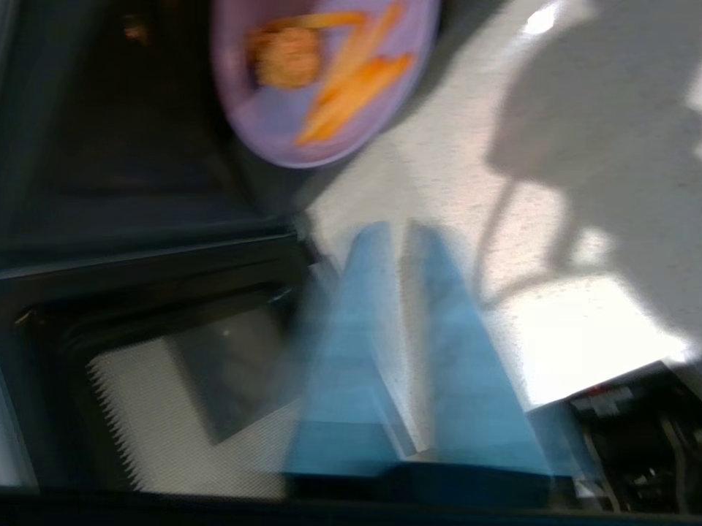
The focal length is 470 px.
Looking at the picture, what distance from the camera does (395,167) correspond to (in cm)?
37.1

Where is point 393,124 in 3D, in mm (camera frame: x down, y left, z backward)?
(-108, -33, -367)

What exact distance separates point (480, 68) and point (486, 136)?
0.151 ft

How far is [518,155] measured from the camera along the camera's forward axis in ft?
1.024

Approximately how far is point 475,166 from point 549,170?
0.050 m

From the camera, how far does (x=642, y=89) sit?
264mm

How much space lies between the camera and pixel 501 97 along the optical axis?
1.027ft

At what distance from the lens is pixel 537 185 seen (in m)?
0.308

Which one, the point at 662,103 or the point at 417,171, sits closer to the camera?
the point at 662,103

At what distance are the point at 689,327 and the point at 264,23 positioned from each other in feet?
1.122

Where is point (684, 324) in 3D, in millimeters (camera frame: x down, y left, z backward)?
(36, -194, -271)

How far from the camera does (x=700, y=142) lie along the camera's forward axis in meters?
0.252

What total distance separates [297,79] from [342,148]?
0.062 meters

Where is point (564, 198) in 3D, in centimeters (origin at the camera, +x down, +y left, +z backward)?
(-4.1, -13.6, -29.9)

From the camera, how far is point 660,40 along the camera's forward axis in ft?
0.837

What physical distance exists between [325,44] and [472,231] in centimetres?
16.9

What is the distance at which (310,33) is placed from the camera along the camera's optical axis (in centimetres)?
33.2

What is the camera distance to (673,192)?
0.263 m

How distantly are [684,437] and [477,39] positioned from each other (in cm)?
76.7
